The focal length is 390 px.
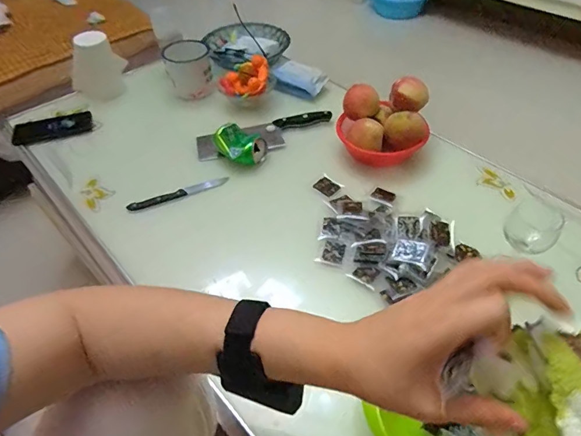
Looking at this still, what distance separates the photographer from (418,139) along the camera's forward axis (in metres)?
0.743

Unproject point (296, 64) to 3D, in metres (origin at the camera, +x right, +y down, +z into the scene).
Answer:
(0.015, -0.385, 1.005)

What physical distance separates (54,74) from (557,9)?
225.1 centimetres

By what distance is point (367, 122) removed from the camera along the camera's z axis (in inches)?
29.11

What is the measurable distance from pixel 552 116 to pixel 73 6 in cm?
244.1

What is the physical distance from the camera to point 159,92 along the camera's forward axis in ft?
3.225

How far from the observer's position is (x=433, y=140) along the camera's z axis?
0.806 metres

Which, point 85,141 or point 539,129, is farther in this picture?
point 539,129

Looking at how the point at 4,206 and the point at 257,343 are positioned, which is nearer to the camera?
the point at 257,343

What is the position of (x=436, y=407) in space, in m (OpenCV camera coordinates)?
(0.092, 0.119, 0.241)

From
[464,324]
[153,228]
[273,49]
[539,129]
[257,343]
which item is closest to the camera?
[464,324]

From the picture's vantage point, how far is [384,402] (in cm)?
25.8

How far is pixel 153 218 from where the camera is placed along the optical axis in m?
0.762

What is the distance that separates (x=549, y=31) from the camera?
201.5cm

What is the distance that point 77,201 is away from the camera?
2.560ft

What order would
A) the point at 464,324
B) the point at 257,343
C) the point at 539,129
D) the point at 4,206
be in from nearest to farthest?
the point at 464,324 < the point at 257,343 < the point at 4,206 < the point at 539,129

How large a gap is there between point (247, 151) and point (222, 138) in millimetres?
62

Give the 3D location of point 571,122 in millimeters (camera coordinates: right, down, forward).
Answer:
(1523, -515, 2083)

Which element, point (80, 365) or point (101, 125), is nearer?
point (80, 365)

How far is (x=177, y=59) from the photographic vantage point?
0.936 meters

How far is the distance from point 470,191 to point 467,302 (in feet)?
1.916

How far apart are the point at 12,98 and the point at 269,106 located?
0.842m
